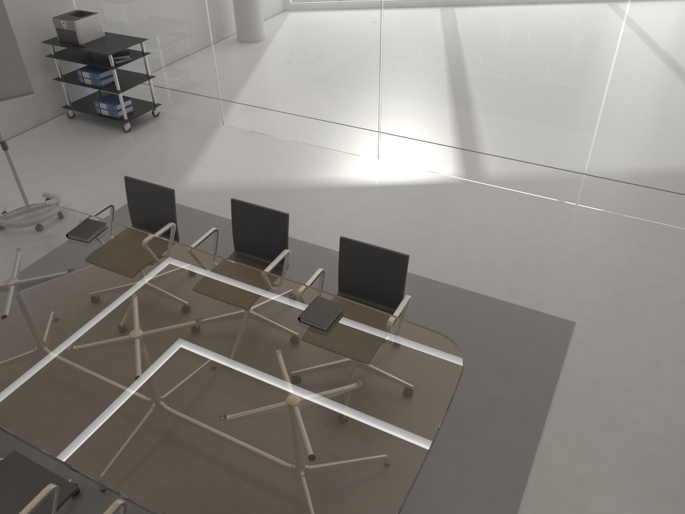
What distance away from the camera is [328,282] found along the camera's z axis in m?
4.31

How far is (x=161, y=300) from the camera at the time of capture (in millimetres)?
3092

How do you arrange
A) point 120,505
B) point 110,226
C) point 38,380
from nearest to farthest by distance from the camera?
1. point 120,505
2. point 38,380
3. point 110,226

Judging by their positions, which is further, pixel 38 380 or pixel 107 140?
pixel 107 140

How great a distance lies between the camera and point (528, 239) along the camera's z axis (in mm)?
4717

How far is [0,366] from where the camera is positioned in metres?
2.74

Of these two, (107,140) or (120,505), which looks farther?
(107,140)

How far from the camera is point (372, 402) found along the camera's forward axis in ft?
8.31

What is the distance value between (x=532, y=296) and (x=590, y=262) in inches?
25.9

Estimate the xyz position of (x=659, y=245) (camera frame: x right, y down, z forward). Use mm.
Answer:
(2469, -86, 4614)

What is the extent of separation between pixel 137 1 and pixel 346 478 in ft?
18.6

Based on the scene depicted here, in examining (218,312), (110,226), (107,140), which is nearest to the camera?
(218,312)

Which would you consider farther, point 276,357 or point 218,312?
point 218,312

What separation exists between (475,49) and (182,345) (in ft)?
11.2

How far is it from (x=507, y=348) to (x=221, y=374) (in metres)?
1.93

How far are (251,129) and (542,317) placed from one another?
3.78 meters

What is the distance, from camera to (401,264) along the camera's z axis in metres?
3.27

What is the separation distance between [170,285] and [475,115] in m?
3.13

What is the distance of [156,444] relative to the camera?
93.9 inches

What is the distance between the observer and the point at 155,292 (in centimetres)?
314

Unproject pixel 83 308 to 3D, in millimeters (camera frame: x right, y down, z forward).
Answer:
(-1330, 263, 3052)

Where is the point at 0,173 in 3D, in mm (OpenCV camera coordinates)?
(-3315, -813, 5747)

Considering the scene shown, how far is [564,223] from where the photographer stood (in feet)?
16.0
